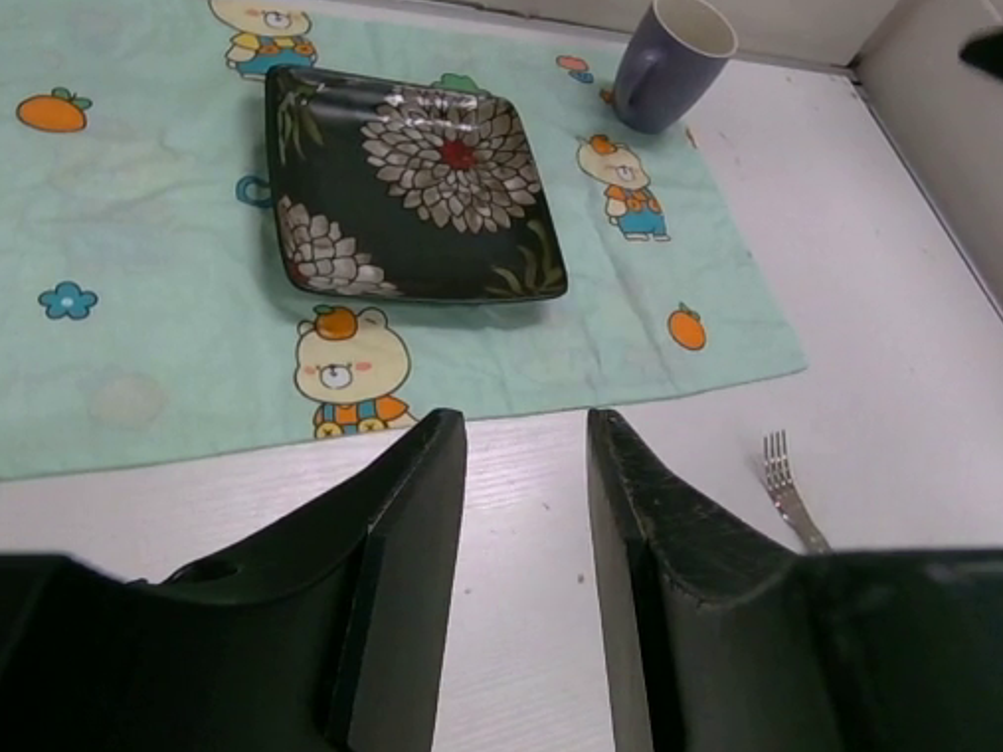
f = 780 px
Where should a robot be, left or right of the purple mug, to push it away from the side edge of the picture it's nearest? Format: JSON
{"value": "right"}
Suppose the picture is rotated 270 degrees counterclockwise. Is the purple mug then in the bottom or top half? Format: JSON
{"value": "bottom"}
